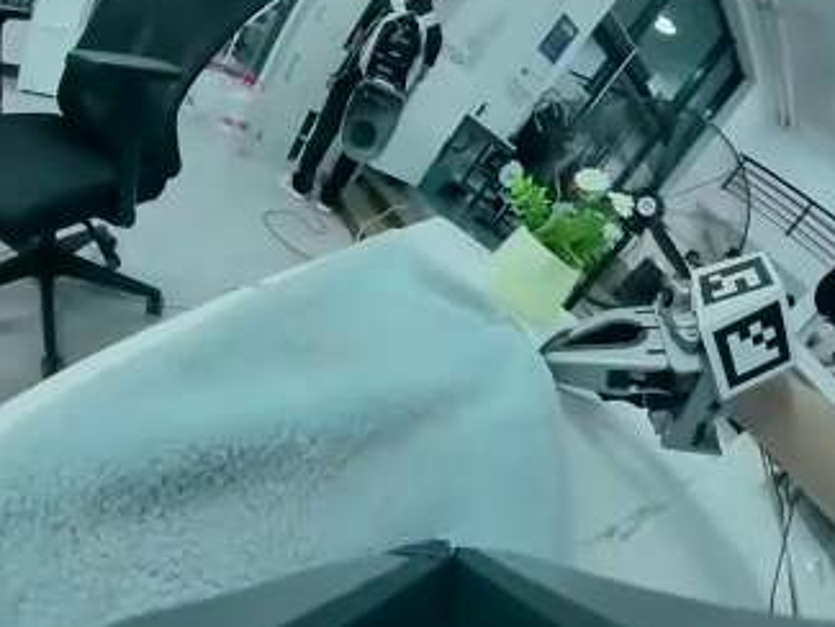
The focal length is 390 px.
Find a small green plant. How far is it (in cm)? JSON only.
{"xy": [579, 229], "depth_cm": 40.6}
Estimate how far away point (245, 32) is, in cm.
212.3
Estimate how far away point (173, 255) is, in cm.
124.5
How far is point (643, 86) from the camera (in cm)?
414.3
